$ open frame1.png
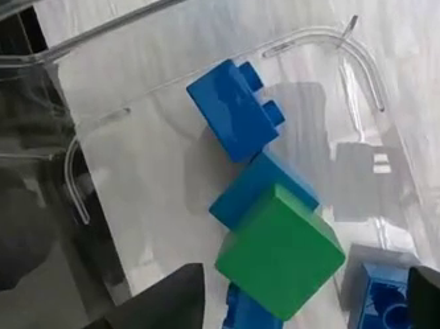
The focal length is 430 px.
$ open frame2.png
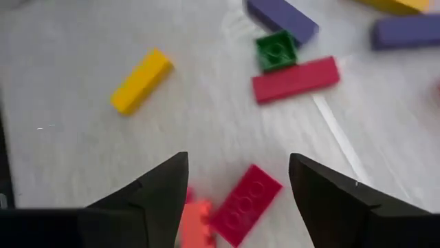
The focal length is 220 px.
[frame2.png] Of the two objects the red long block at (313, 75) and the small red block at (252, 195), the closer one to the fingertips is the small red block.
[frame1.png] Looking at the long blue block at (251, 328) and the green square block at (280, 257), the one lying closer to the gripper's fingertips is the green square block.
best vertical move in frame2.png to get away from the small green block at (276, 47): down
